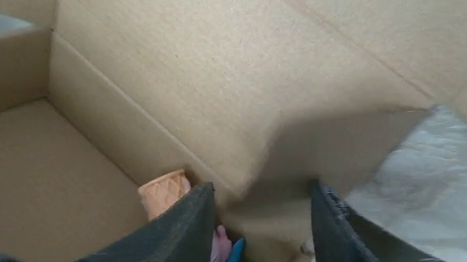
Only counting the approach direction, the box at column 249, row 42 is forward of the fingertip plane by 4.9 cm.
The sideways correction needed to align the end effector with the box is 0.5 cm left.
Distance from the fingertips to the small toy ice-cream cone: 6.2 cm.
